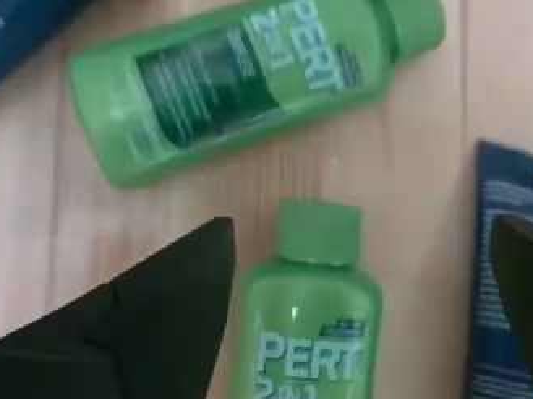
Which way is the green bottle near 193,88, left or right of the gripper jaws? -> left
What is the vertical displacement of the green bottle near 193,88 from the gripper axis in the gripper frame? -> 2.3 centimeters up
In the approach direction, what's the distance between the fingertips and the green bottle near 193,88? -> 3.0 centimeters
